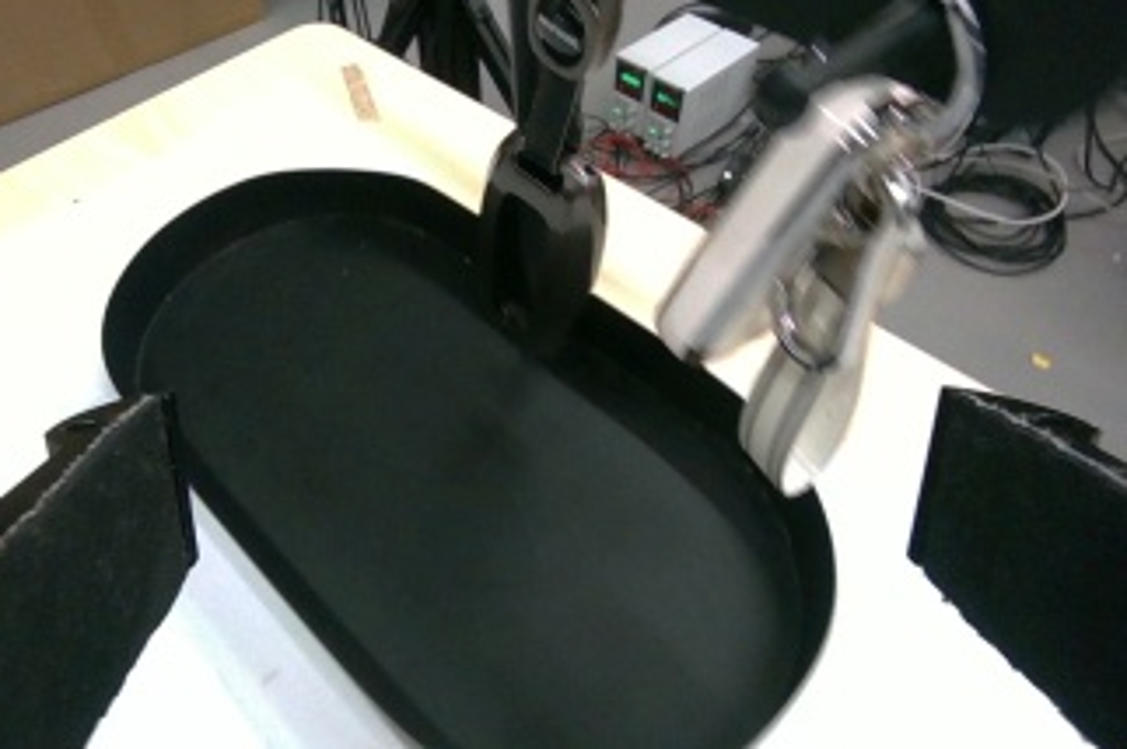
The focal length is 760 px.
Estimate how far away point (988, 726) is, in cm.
21.9
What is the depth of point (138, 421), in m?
0.08
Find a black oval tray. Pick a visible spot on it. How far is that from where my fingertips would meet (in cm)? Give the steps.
Where the fingertips would meet: at (528, 432), depth ≈ 11.2 cm
Black oval tray: at (502, 509), depth ≈ 26.7 cm
Forward = object depth − fingertip depth = 26.7 − 11.2 = 15.5 cm
Right of the fingertips ≈ 0.3 cm
Down from the fingertips ≈ 3.6 cm
Distance = √(forward² + right² + down²) = √(15.5² + 0.3² + 3.6²) = 15.9 cm
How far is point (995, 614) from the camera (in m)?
0.08
